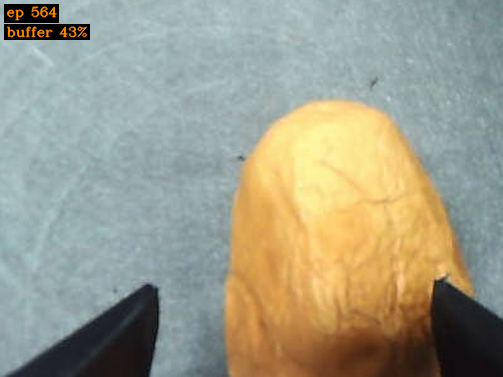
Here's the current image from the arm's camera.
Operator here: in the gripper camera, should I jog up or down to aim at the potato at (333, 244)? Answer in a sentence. Head up to aim at the potato at (333, 244).
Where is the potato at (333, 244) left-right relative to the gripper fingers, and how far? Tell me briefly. Just about 0.008 m right.
